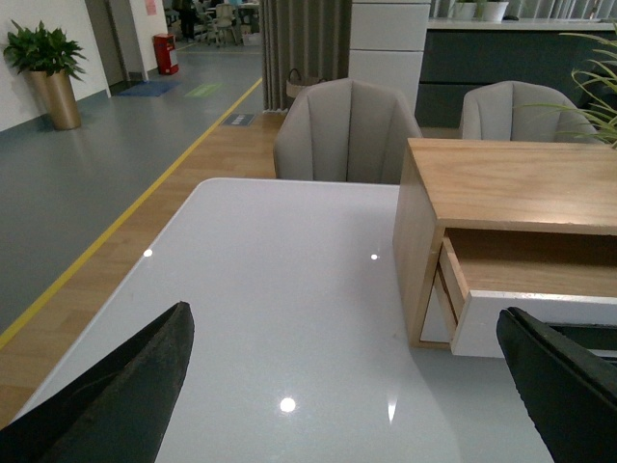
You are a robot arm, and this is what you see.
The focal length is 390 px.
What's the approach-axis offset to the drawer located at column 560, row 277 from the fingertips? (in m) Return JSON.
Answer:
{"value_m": 0.269}
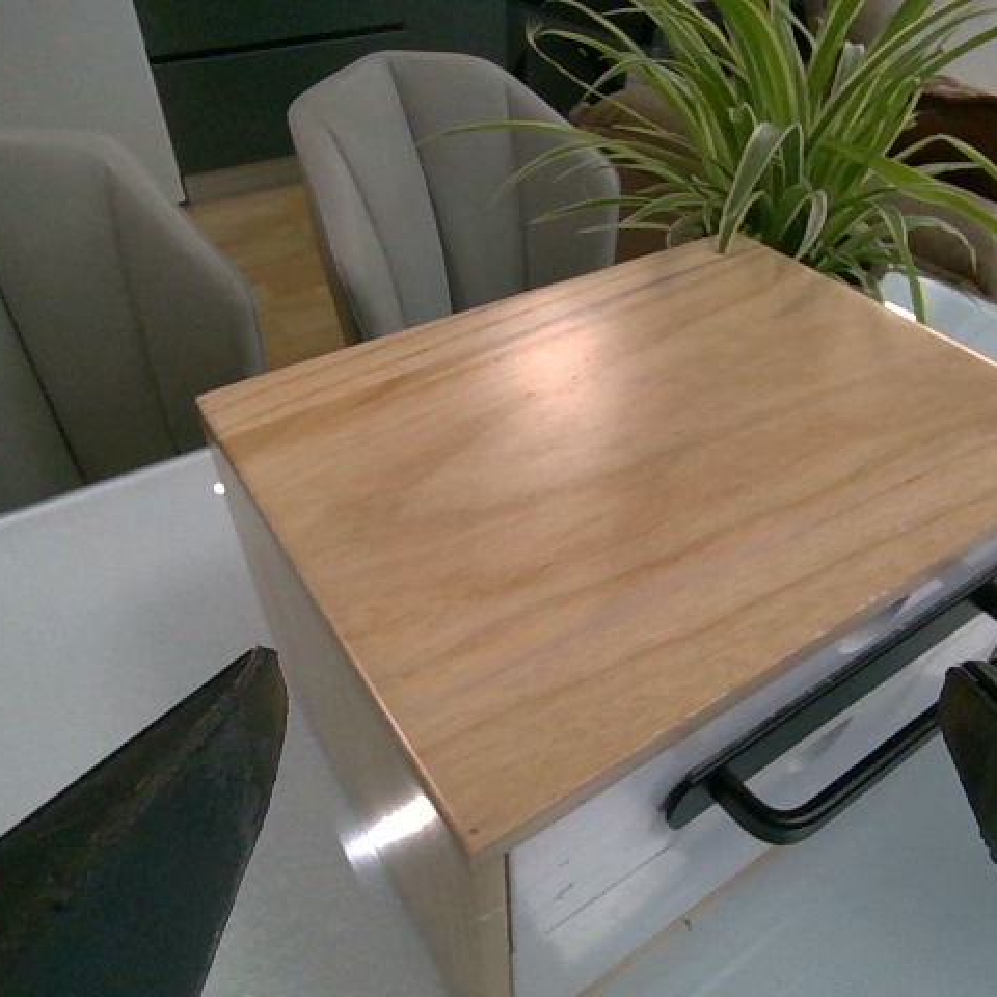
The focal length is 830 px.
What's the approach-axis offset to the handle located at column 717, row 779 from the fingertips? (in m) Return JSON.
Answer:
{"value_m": 0.121}
